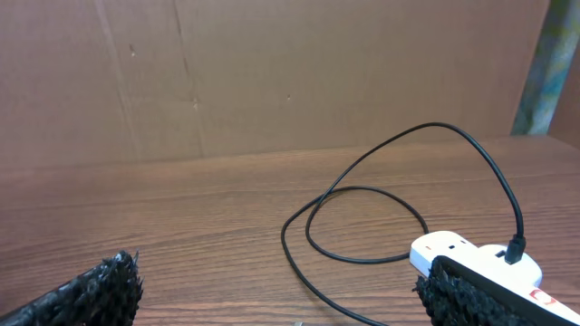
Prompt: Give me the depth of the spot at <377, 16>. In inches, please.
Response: 21.6

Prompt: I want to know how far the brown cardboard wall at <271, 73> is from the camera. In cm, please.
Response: 58.9

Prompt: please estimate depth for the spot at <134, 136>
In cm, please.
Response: 63.3

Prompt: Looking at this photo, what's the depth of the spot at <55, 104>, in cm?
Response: 59.9

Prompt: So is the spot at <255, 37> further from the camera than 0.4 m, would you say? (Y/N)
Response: Y.

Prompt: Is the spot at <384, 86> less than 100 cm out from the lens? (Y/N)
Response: Y.

